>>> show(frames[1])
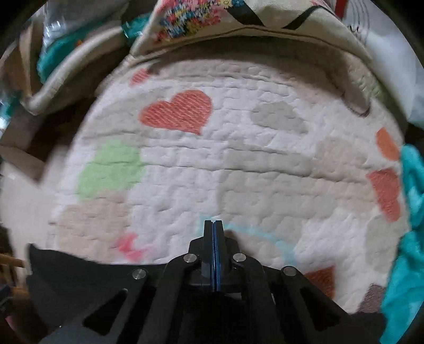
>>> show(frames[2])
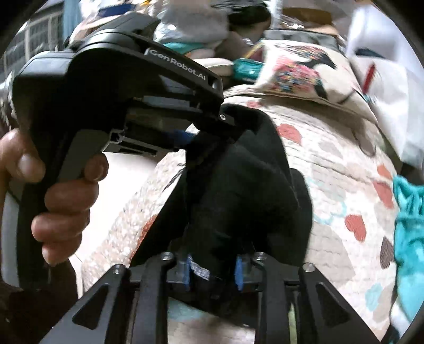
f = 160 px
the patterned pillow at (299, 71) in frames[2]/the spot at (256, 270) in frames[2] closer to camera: the spot at (256, 270) in frames[2]
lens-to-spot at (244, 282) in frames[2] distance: 6.9 cm
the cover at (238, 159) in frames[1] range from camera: 16.0 cm
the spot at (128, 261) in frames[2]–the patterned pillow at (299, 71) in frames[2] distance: 53.9 cm
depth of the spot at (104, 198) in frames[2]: 62.5 cm
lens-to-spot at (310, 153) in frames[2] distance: 29.7 cm
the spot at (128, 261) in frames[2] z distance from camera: 16.8 cm
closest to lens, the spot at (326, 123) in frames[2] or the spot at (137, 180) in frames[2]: the spot at (326, 123) in frames[2]
